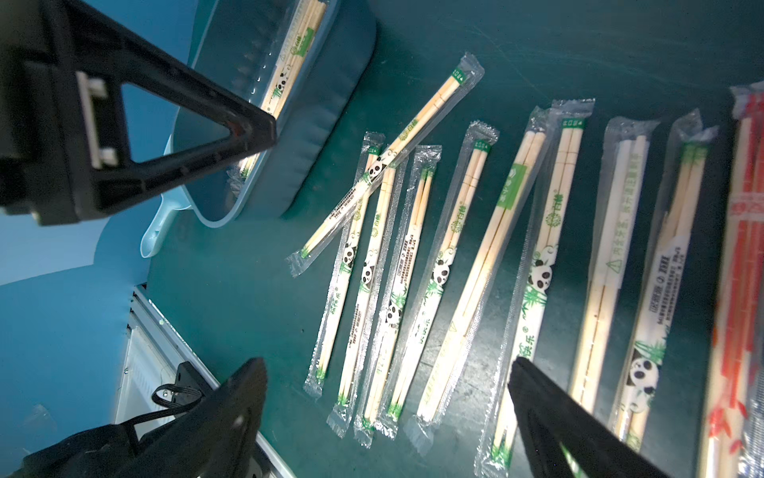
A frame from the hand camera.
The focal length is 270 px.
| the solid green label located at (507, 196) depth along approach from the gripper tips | 4.1in |
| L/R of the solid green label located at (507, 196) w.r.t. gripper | Right |
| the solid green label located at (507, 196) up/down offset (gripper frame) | Up by 1.1in |
